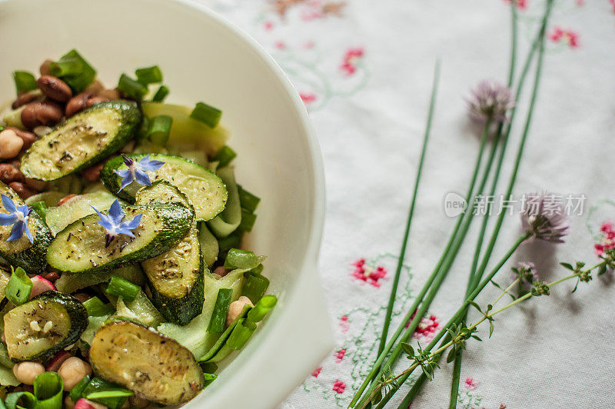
The distance between the lens and the grilled zucchini slice at (122, 247) is 30.6 cm.
From the look of it, the speckled brown bean at (41, 114) is 34.5 cm from the camera.
The depth of the blue borage flower at (117, 223) is 30.5 cm.
From the lens, the chopped green onion at (220, 310) is about 31.2 cm away.
The straight-line distance between the blue borage flower at (117, 223) and the chopped green onion at (220, 310) is 5.1 cm.
Point (340, 251) sits 37.9 cm from the camera.
Of point (546, 47) and point (231, 324), the more distant from the viewpoint is point (546, 47).
The speckled brown bean at (41, 114) lies at a distance from the grilled zucchini slice at (122, 247) of about 8.0 cm.
